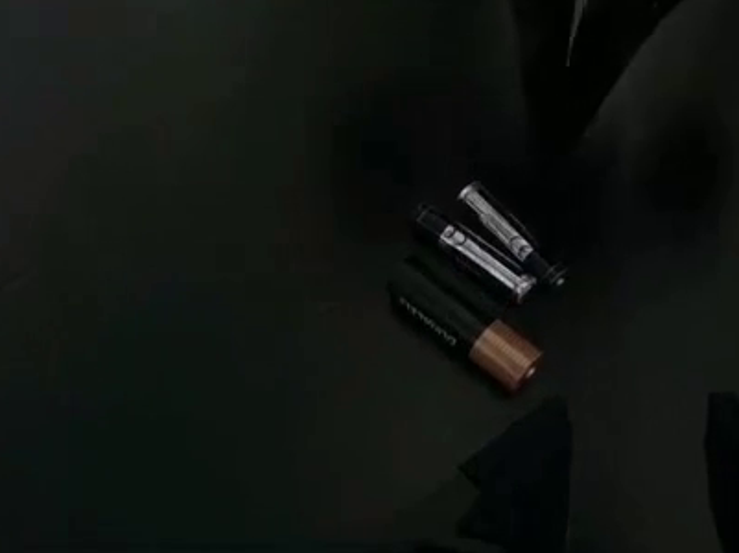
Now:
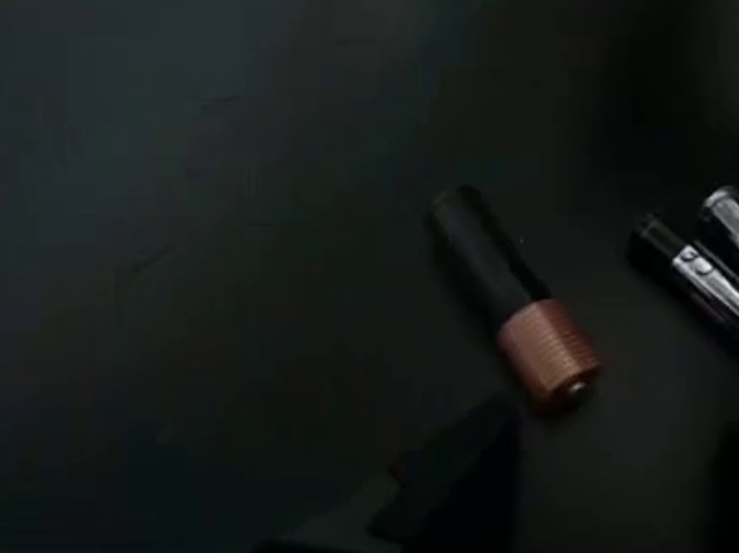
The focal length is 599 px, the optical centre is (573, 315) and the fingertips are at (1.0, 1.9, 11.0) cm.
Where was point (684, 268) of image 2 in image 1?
[447, 241]
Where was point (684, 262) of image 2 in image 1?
[446, 237]
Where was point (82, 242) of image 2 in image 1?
out of view
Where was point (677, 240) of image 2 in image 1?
[441, 222]
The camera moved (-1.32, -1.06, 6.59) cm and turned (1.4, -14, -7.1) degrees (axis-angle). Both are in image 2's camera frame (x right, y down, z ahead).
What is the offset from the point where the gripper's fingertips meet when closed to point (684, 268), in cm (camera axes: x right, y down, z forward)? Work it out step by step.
In image 1: (447, 241)
Lens distortion: small
With the camera's turn undone = (447, 241) rotated by (-1.4, 14, 7.1) degrees = (604, 251)
Disparity in x = 604 − 684 = -80 px
Pixels from centre = 604 − 573 = 31 px
Depth = (focal length × move right − pixels from centre × move ahead) / disparity = (599 × (-1.32) − 31 × 6.59) / (-80) = (-790.68 − 204.29) / (-80) = -994.97 / (-80) = 12.4 cm
Right of the camera = (x − centre x) × depth / focal length = (684 − 573) × 12.4 / 599 = 2.3 cm
Down from the camera = (y − centre y) × depth / focal length = (268 − 315) × 12.4 / 599 = -1.0 cm
Offset = (right, down, depth) − fingertips = (2.3, -1.0, 12.4) − (1.0, 1.9, 11.0) = (1.3, -2.9, 1.4) cm
Between the fingers? no
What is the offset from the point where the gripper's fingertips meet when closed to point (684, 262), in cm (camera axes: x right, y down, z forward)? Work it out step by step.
In image 1: (446, 237)
Lens distortion: small
With the camera's turn undone = (446, 237) rotated by (-1.4, 14, 7.1) degrees = (603, 247)
Disparity in x = 603 − 684 = -81 px
Pixels from centre = 603 − 573 = 30 px
Depth = (focal length × move right − pixels from centre × move ahead) / disparity = (599 × (-1.32) − 30 × 6.59) / (-81) = (-790.68 − 197.7) / (-81) = -988.38 / (-81) = 12.2 cm
Right of the camera = (x − centre x) × depth / focal length = (684 − 573) × 12.2 / 599 = 2.3 cm
Down from the camera = (y − centre y) × depth / focal length = (262 − 315) × 12.2 / 599 = -1.1 cm
Offset = (right, down, depth) − fingertips = (2.3, -1.1, 12.2) − (1.0, 1.9, 11.0) = (1.3, -3.0, 1.2) cm
Between the fingers? no
